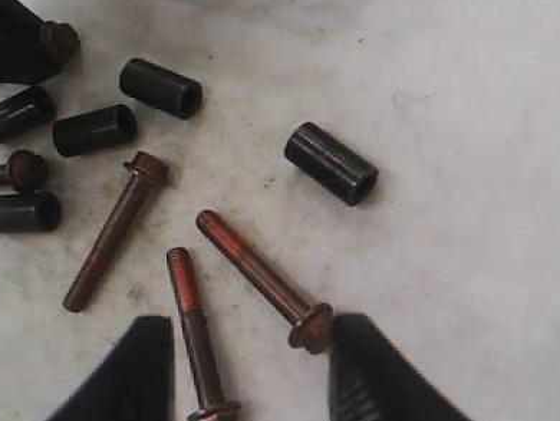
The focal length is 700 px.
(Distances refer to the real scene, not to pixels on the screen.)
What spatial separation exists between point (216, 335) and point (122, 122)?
0.100 meters

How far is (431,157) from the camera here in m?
0.265

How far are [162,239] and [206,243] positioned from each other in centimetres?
2.1

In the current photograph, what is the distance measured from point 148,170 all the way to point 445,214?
4.77 inches

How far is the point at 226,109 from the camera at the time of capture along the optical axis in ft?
0.982

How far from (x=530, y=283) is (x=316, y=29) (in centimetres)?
13.1

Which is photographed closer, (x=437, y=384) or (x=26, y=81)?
(x=437, y=384)

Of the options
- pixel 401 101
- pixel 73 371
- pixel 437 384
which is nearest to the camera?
pixel 437 384

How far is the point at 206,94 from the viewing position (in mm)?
304

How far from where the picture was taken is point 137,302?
29.6cm

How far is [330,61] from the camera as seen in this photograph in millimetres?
287

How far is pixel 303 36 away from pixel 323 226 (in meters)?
0.082

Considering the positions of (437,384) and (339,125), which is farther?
(339,125)

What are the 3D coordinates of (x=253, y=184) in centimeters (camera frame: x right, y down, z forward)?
(-1.1, -1.1, 28.8)

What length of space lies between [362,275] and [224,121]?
8.9cm

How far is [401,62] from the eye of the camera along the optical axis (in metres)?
0.276

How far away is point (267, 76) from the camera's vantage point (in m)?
0.296

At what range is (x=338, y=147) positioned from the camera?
10.43 inches

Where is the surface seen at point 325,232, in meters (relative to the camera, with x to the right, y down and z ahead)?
(0.017, 0.008, 0.273)

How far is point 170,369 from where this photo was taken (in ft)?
0.359

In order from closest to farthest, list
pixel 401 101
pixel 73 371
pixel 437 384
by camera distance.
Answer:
pixel 437 384 < pixel 401 101 < pixel 73 371

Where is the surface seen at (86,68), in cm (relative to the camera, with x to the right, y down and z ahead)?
(-9.2, -6.8, 33.0)
